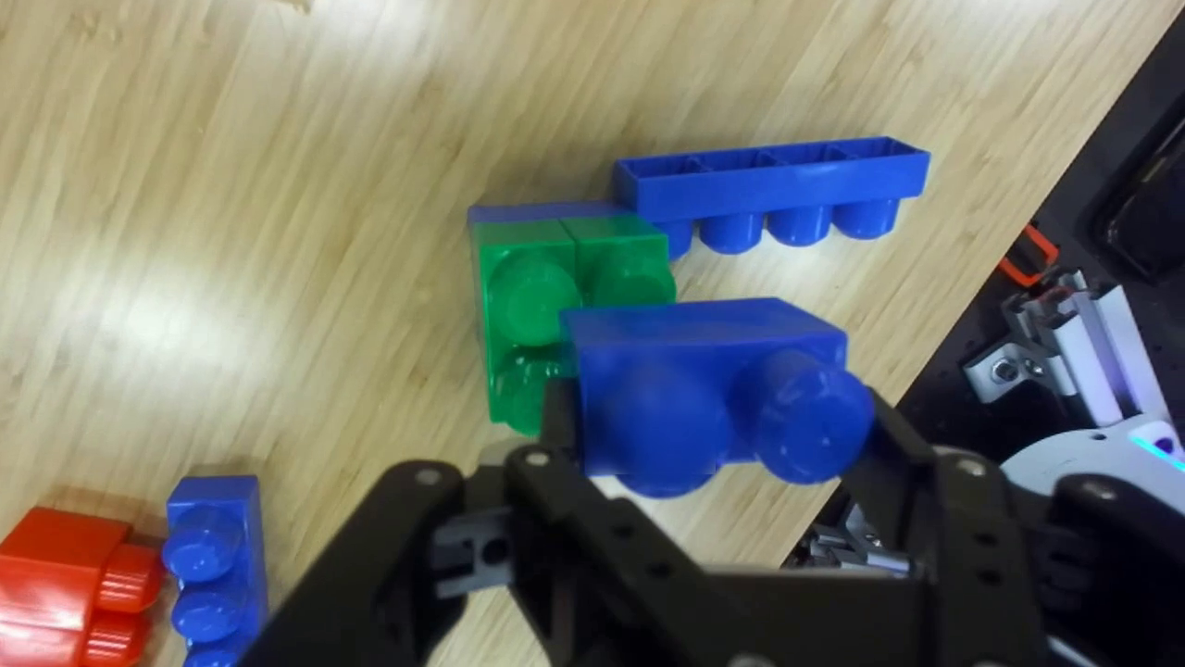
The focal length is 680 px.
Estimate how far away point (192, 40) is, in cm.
24.2
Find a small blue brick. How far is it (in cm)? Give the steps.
Location: (817, 183)
Endpoints: (769, 146), (777, 239)
Size in pixels = √((777 − 769)² + (239 − 146)²) = 93 px
True size ≈ 3.9 cm
Distance from the camera = focal length × true size ÷ size in pixels = 680 × 3.9 ÷ 93 = 28.5 cm
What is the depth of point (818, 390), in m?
0.141
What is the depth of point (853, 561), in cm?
46.0
